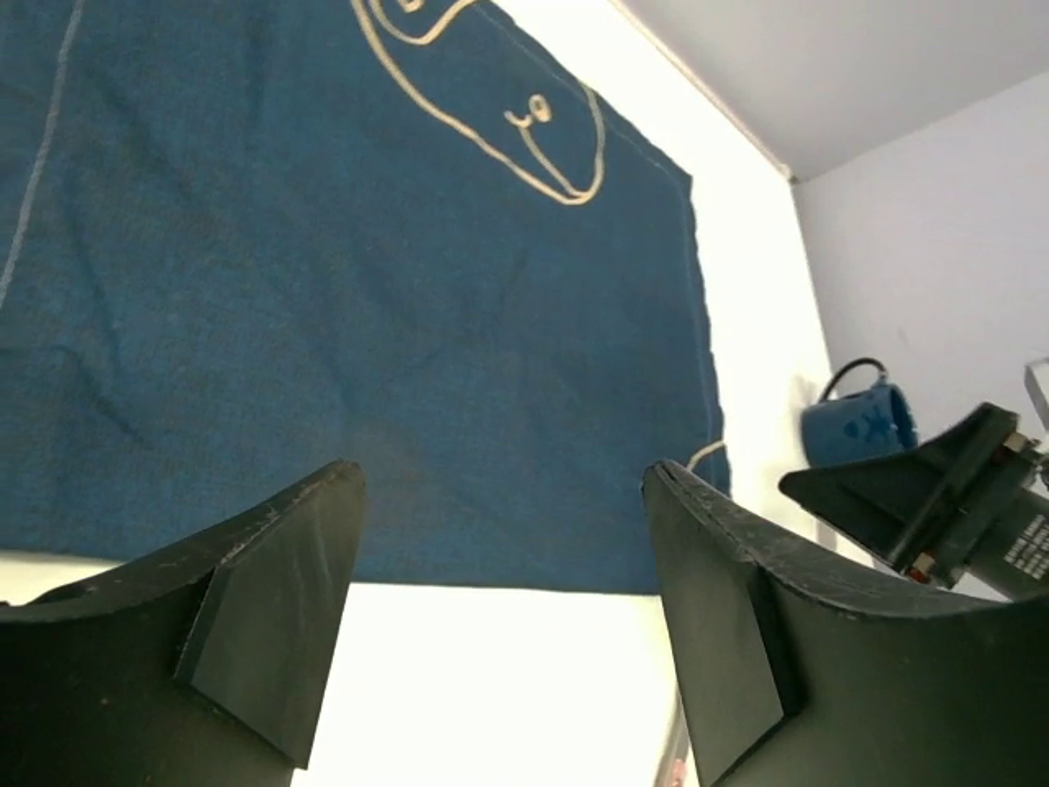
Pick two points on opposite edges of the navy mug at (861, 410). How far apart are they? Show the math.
True span ≈ 9.9 cm
Opposite edges: (803, 427), (903, 398)
Span in pixels = sqrt((903 - 803)^2 + (427 - 398)^2) = 104 px
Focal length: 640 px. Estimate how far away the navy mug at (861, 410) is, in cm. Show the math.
Depth = focal length * true span / span in pixels = 640 * 9.9 / 104 = 60.9 cm
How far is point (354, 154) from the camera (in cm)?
30.2
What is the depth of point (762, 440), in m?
0.573
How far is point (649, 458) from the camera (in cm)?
42.2
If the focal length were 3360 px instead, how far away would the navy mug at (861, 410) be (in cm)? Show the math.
Depth = focal length * true span / span in pixels = 3360 * 9.9 / 104 = 319.8 cm
